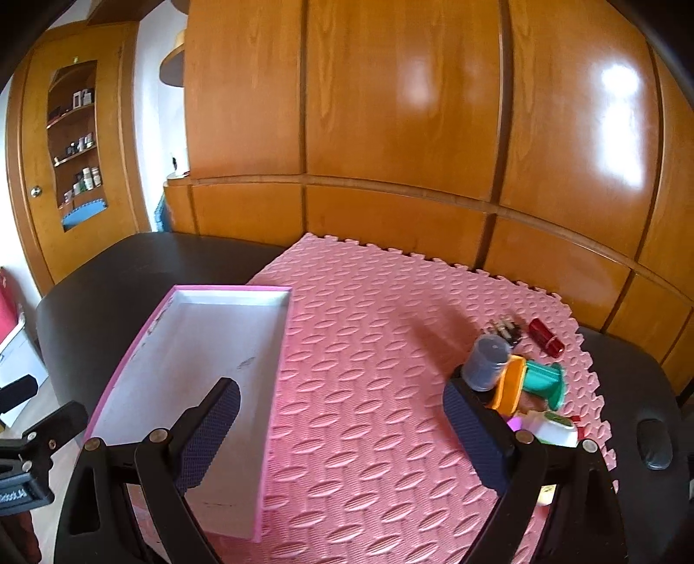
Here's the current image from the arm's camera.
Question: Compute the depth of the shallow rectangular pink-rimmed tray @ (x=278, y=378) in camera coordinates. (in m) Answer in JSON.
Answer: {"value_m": 0.23}

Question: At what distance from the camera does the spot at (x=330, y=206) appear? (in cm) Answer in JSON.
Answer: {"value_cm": 53}

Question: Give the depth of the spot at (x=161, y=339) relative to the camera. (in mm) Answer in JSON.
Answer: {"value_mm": 289}

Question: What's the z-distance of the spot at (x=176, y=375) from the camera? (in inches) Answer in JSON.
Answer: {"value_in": 10}

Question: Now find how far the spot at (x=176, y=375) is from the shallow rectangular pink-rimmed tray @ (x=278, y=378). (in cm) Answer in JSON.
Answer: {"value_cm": 13}

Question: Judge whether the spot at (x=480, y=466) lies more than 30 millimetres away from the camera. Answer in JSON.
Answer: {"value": true}

